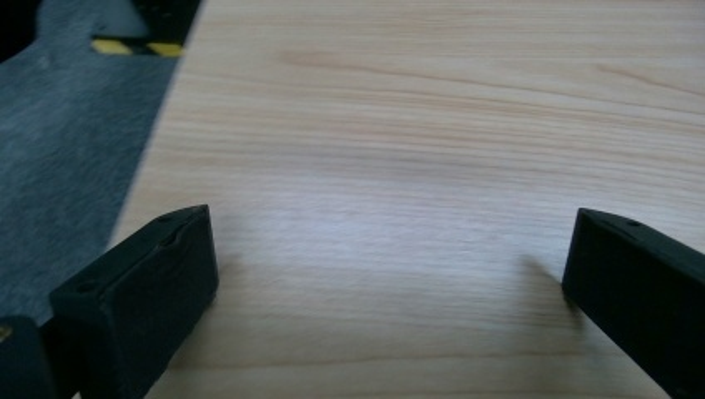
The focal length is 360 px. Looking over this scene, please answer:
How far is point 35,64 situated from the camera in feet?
2.87

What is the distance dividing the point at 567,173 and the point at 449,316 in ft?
0.19

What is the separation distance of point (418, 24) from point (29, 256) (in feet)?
2.72

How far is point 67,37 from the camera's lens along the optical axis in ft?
2.97

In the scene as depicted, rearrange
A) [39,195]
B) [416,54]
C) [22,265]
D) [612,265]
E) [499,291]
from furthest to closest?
[39,195], [22,265], [416,54], [499,291], [612,265]

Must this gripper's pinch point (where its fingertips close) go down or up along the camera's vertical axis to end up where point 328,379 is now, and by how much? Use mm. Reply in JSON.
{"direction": "down", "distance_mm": 36}

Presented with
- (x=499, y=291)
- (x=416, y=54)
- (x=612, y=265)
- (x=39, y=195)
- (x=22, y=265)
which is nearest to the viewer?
(x=612, y=265)

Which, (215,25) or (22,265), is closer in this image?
(215,25)

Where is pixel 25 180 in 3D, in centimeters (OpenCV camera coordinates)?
(-66.7, -4.0, 73.1)

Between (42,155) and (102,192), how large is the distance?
0.567ft

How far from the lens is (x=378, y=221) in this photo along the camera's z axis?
0.10 meters

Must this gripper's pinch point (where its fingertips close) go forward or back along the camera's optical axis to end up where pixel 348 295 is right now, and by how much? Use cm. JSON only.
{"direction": "back", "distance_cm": 1.9}

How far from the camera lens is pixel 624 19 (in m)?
0.14

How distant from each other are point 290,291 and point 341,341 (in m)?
0.02

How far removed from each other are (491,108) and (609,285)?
0.07 metres

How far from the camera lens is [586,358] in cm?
8.7

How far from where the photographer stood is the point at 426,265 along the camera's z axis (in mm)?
98

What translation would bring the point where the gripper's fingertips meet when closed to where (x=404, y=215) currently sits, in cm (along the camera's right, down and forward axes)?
(0.5, -0.3, -0.9)

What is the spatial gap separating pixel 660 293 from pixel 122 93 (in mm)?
1003

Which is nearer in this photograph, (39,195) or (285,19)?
(285,19)

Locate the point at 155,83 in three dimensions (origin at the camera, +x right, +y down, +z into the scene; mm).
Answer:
(-464, -273, 844)

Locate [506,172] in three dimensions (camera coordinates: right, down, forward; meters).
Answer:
(0.047, -0.009, 0.110)

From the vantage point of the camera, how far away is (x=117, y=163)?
75.2cm

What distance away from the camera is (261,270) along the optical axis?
0.321ft

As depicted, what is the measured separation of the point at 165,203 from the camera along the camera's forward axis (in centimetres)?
10.7

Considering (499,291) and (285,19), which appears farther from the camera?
(285,19)

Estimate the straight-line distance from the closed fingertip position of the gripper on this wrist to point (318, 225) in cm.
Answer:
2.2
